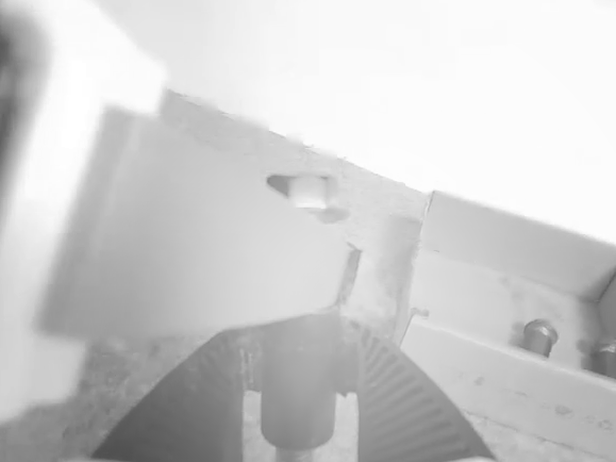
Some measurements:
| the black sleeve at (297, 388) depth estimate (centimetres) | 11 |
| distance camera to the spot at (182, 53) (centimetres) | 55 |
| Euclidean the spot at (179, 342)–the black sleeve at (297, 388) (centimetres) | 17 |
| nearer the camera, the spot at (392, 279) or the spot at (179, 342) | spot at (179, 342) |
